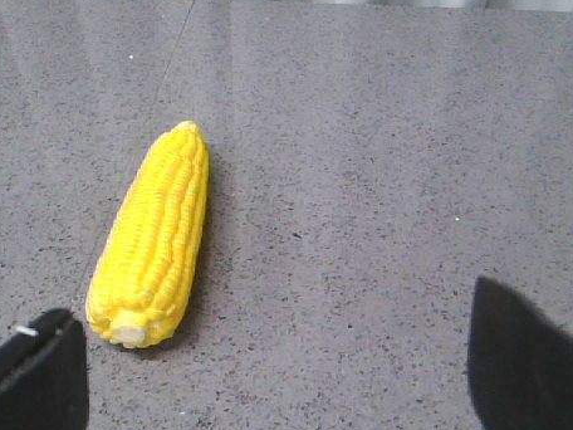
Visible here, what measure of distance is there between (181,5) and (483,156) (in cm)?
35.9

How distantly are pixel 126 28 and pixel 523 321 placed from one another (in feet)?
1.869

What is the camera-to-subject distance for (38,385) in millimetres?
95

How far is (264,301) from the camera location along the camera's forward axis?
0.353 m

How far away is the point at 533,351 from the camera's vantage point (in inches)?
3.71

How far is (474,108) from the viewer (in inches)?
19.99

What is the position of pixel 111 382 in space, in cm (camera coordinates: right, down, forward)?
(-8.7, 8.3, 31.1)

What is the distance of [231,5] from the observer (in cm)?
64.4

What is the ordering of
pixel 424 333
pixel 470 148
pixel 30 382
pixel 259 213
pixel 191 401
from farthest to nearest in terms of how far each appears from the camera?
1. pixel 470 148
2. pixel 259 213
3. pixel 424 333
4. pixel 191 401
5. pixel 30 382

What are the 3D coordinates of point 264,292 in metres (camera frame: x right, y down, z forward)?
(-0.013, 0.044, 0.358)

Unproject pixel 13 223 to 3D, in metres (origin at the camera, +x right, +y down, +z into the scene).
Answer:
(-0.174, 0.005, 0.392)

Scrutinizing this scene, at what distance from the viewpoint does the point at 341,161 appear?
1.479 ft

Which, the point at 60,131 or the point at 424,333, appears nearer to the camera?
the point at 424,333

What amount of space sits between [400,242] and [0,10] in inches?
19.07

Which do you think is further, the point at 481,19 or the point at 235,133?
the point at 481,19

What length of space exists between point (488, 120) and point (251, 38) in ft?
0.773

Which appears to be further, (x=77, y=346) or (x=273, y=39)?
(x=273, y=39)

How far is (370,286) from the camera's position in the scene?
0.363m

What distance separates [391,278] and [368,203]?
0.221ft

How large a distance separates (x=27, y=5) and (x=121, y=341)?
1.526 ft

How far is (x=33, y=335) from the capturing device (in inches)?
3.95

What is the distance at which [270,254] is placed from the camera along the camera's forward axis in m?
0.380

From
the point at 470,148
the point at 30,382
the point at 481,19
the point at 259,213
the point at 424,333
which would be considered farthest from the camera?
the point at 481,19
